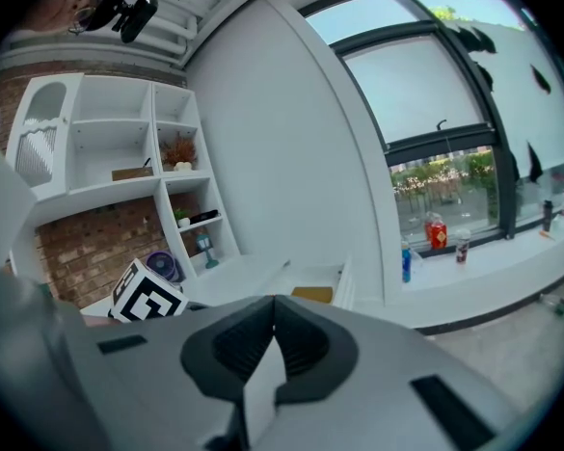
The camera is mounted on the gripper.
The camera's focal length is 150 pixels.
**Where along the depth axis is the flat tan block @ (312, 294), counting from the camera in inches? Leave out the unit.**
19.0

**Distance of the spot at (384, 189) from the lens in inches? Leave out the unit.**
20.6

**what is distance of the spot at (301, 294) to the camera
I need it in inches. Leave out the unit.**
19.8

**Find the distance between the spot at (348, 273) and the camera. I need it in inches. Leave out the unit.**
15.8

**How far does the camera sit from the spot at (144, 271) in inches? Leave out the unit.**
4.6

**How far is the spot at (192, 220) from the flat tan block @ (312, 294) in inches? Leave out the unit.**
26.1

